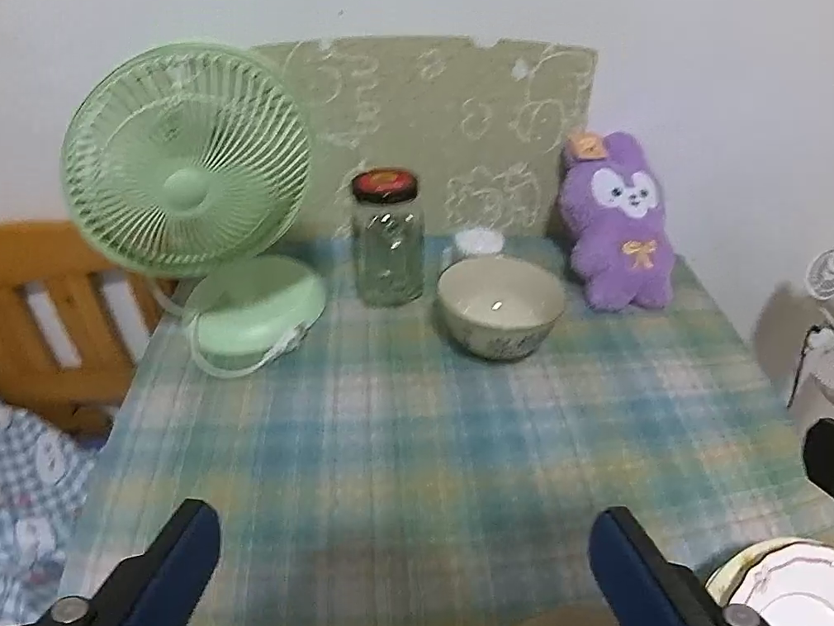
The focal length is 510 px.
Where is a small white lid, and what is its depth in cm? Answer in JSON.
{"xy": [477, 242], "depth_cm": 54.3}
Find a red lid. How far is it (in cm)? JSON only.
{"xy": [386, 186], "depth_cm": 49.6}
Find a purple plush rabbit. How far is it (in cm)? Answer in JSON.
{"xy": [620, 236], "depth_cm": 53.2}
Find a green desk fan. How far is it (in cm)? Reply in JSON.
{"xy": [199, 195], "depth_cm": 35.7}
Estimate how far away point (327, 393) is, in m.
0.479
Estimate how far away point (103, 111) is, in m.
0.297
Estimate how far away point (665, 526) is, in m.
0.360
